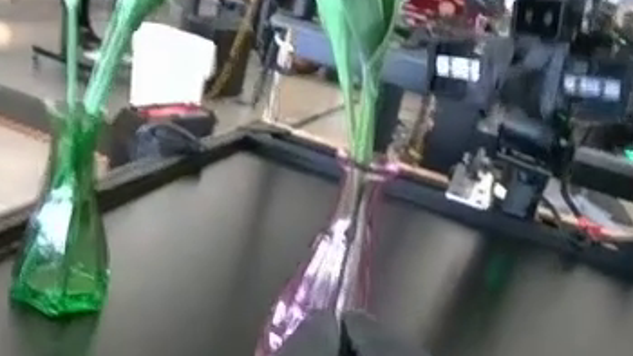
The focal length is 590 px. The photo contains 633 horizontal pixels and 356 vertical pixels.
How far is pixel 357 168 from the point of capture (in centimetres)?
30.9

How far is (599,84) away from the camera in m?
0.542

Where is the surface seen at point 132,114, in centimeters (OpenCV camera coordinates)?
(-76.0, -25.9, 241.5)

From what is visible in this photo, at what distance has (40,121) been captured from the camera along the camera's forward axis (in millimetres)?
3216

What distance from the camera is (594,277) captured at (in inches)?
25.55

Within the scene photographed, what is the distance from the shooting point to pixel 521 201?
28.59 inches

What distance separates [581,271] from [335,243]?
17.48 inches

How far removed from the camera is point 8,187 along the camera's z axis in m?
2.392

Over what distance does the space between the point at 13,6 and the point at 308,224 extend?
237.57 inches

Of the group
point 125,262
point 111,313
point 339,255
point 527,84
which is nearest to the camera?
point 339,255

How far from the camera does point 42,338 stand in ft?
1.094

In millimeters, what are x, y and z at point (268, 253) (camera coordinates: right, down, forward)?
(-43, 68, 515)

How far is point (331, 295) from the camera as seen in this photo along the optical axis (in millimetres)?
323

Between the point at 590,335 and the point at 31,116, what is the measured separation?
130.61 inches

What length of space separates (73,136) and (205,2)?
539.4 centimetres

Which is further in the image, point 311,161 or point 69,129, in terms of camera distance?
point 311,161

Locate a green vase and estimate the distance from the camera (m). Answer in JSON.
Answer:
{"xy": [58, 253], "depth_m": 0.356}

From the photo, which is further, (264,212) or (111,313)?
(264,212)
